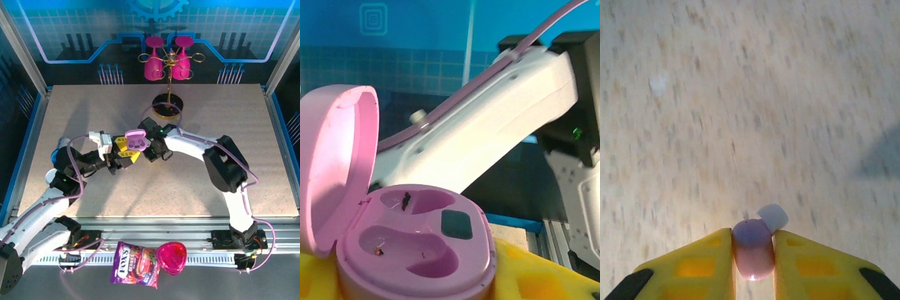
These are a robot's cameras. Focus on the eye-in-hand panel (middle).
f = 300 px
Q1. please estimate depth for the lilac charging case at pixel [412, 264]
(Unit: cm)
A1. roughly 6.6 cm

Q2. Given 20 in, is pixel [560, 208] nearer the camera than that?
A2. no

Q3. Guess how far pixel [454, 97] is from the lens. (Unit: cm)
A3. roughly 24.3 cm

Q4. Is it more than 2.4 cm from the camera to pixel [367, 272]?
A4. yes

